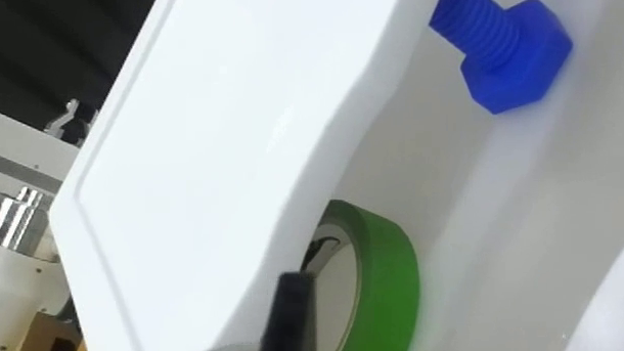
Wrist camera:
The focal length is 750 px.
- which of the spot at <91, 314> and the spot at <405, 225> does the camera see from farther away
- the spot at <91, 314>
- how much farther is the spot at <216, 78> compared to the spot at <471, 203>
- approx. 7.9cm
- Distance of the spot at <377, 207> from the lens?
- approx. 34.4cm
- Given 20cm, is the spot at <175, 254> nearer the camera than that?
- no
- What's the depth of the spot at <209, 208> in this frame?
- approx. 34.1cm
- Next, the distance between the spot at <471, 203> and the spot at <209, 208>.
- approx. 11.7cm
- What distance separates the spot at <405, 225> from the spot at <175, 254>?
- approx. 10.7cm
